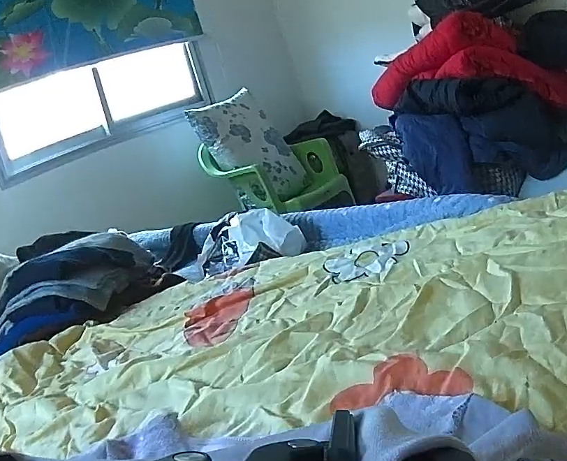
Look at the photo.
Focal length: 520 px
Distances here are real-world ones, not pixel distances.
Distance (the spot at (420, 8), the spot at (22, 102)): 5.4 ft
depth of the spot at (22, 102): 6.7 ft
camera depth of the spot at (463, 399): 0.9 ft
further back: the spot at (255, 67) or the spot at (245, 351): the spot at (255, 67)
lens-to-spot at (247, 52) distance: 9.0 ft
